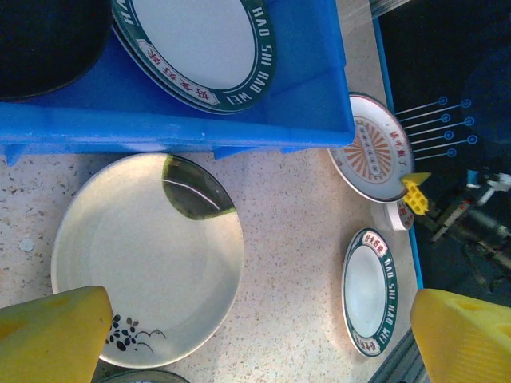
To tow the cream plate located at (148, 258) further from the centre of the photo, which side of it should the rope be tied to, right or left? left
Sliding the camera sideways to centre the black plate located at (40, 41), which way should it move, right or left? left
